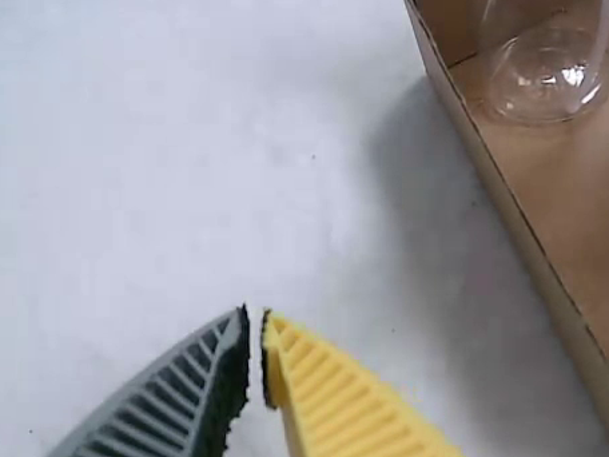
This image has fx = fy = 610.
[INFO] depth to the spot at pixel (473, 409): 18.4 centimeters
[INFO] farther of the spot at pixel (592, 221) and the spot at pixel (397, 131): The spot at pixel (397, 131)
[INFO] the spot at pixel (271, 432) depth estimate: 20.0 centimeters
[INFO] the spot at pixel (298, 257) depth value: 22.4 centimeters
[INFO] the spot at pixel (152, 340) distance from lens: 23.3 centimeters
[INFO] distance the spot at pixel (281, 243) to the spot at pixel (397, 131): 6.2 centimeters
